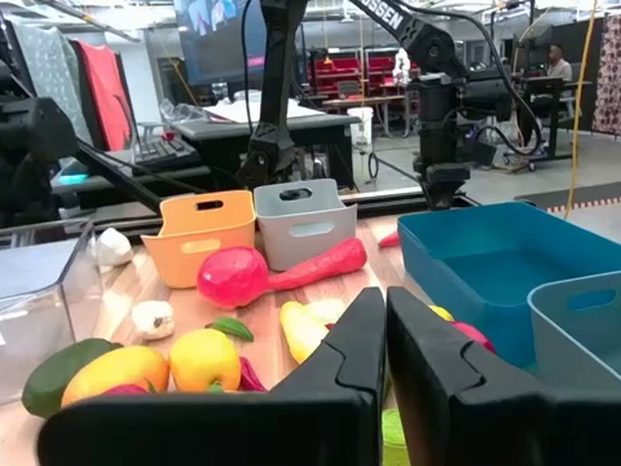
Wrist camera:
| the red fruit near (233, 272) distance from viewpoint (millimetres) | 472 |
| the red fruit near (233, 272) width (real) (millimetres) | 79 |
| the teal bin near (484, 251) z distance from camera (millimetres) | 599 |
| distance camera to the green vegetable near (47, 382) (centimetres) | 31.2 |
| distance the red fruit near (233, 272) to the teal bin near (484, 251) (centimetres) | 34.7 |
